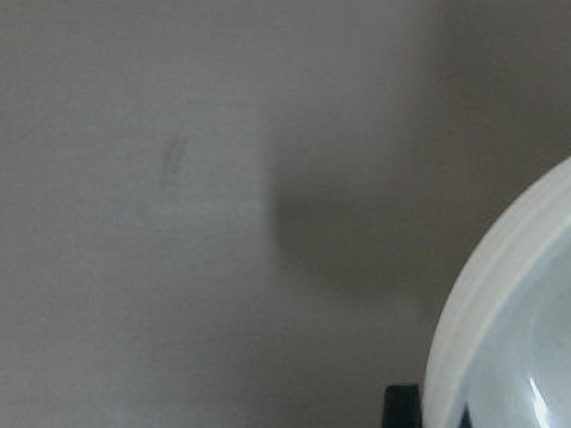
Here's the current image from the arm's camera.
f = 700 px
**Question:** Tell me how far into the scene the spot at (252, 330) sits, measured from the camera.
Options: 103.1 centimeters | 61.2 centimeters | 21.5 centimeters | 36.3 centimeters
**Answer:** 21.5 centimeters

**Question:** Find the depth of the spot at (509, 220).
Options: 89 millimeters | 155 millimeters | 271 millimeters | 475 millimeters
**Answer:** 155 millimeters

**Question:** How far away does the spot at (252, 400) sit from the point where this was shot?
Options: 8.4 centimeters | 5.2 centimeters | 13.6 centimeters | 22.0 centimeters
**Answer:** 22.0 centimeters

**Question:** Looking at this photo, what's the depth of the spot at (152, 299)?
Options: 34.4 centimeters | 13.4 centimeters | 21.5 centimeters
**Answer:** 21.5 centimeters

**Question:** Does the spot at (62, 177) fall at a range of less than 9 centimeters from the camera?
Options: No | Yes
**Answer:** No

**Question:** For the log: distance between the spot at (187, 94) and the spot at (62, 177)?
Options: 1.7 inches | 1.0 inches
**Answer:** 1.7 inches

